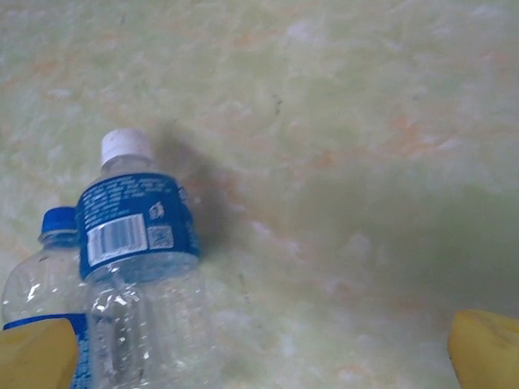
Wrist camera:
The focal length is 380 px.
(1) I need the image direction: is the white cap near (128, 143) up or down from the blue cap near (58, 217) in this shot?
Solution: up
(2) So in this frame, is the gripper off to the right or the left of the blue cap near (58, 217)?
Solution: right
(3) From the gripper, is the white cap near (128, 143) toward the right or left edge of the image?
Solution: left
